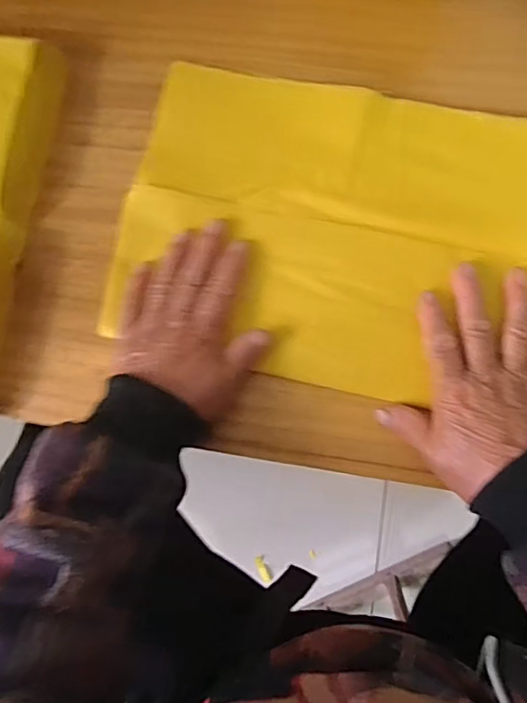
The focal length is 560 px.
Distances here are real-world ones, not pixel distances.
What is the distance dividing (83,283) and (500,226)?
309mm

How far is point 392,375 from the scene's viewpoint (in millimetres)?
375

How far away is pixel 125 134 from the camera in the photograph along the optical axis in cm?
46.6

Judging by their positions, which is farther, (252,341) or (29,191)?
(29,191)

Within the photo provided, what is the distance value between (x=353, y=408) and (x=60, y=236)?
26.0cm

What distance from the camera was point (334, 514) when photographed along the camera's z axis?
2.711 ft

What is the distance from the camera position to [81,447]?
13.46 inches

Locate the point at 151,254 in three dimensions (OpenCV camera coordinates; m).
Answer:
(-0.079, -0.069, 0.434)

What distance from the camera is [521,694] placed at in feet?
0.740

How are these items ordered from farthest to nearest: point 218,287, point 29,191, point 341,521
1. point 341,521
2. point 29,191
3. point 218,287

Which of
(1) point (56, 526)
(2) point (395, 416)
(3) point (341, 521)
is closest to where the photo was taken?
(1) point (56, 526)

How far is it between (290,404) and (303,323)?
0.058 metres

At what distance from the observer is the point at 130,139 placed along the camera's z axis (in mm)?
467

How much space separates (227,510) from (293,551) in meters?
0.117

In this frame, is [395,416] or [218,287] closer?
[395,416]

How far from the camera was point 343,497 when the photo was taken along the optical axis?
32.60 inches

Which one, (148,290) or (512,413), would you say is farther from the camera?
(148,290)

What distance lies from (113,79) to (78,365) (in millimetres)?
218

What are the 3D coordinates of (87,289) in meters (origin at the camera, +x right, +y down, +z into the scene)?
(-0.131, -0.045, 0.455)

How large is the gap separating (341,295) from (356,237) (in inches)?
1.67

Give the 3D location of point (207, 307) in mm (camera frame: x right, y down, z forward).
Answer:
(-36, -29, 400)

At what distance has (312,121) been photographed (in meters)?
0.411

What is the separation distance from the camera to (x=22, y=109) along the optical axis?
44.3 centimetres
